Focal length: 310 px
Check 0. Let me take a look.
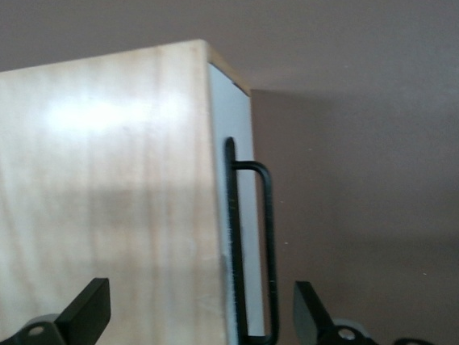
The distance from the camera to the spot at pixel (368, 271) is 39.6 centimetres.
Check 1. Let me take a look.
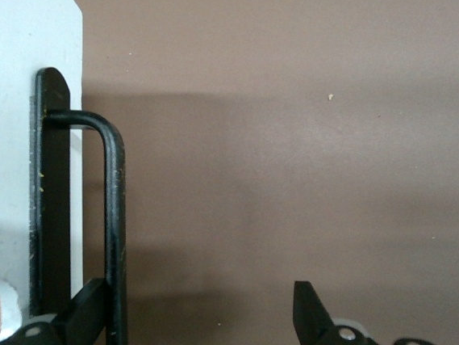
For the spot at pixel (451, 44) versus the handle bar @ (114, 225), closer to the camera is the handle bar @ (114, 225).
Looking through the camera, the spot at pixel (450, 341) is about 28.6 centimetres away.
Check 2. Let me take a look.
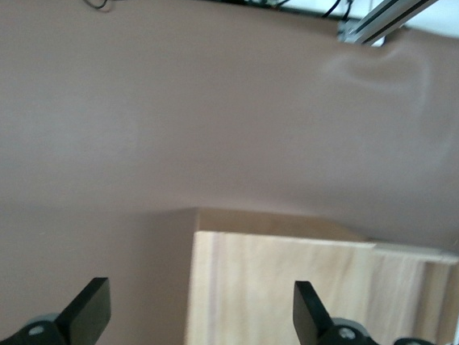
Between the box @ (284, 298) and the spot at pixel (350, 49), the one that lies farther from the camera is the spot at pixel (350, 49).
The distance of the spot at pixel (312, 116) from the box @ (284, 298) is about 37.6 centimetres.
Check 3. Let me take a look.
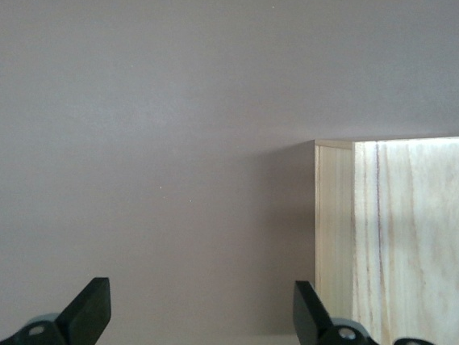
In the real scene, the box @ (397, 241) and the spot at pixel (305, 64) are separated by 35.6 centimetres, point to point.
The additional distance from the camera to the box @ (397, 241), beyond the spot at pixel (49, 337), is 31.4 centimetres.
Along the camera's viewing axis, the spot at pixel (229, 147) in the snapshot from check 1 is 29.7 centimetres out.
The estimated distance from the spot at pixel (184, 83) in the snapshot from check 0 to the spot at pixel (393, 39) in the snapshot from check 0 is 28.8 centimetres.
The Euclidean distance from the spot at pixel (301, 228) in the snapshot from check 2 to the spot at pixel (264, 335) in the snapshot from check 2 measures 18.2 centimetres.
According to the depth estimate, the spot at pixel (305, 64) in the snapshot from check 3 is 59.8 centimetres from the camera.
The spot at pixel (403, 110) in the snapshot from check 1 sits 30.3 centimetres from the camera.
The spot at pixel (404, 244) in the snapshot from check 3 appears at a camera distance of 41.4 centimetres.
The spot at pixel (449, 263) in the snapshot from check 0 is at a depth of 37.4 centimetres.
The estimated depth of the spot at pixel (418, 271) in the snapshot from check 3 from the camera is 41.8 centimetres.
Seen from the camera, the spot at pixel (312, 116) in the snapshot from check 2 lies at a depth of 65.4 centimetres.
